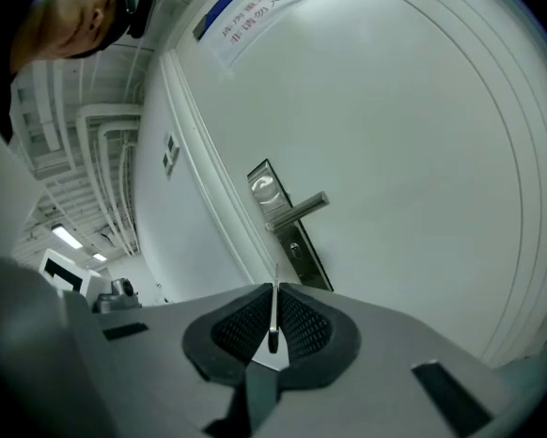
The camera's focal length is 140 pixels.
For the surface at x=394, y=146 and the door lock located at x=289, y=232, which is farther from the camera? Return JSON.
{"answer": "door lock located at x=289, y=232"}

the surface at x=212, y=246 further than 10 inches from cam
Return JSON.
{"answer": true}

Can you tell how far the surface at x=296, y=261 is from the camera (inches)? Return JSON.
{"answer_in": 12.2}

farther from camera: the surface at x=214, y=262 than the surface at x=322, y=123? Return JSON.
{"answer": true}

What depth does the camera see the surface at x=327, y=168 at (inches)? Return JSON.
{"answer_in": 8.9}

